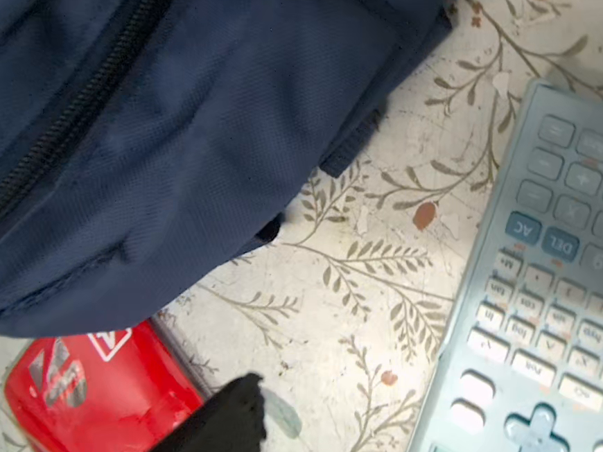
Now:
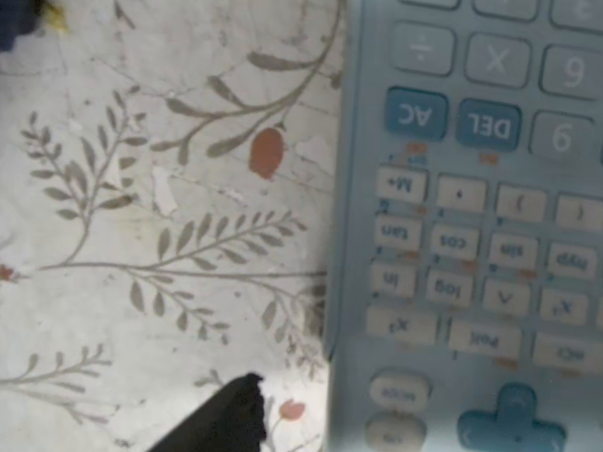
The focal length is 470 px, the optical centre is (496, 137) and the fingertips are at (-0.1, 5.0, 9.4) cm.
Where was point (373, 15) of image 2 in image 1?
[513, 174]
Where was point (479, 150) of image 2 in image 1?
[552, 257]
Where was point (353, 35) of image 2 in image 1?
[499, 180]
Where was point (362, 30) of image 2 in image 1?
[505, 179]
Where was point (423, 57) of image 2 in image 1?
[534, 200]
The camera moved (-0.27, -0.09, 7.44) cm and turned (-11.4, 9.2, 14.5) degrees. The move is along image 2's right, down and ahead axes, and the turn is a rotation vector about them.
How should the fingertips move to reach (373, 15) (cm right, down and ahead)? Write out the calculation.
Match in image 1: (513, 174)
Lens distortion: small, but non-square pixels can throw off triangulation
Depth ~ 7.9 cm
Right of the camera ~ -2.1 cm
Down from the camera ~ -1.9 cm
Offset = (right, down, depth) - fingertips = (-2.1, -1.9, 7.9) - (-0.1, 5.0, 9.4) = (-2.0, -6.9, -1.5) cm
Would the fingertips close on that exact spot? no
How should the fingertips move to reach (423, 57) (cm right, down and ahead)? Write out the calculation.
Match in image 1: (534, 200)
Lens distortion: small, but non-square pixels can throw off triangulation
Depth ~ 8.0 cm
Right of the camera = (x - centre x) * depth / focal length = (423 - 496) * 8.0 / 470 = -1.2 cm
Down from the camera = (y - centre y) * depth / focal length = (57 - 137) * 8.0 / 470 = -1.4 cm
Offset = (right, down, depth) - fingertips = (-1.2, -1.4, 8.0) - (-0.1, 5.0, 9.4) = (-1.1, -6.4, -1.4) cm
Would the fingertips close on that exact spot? no
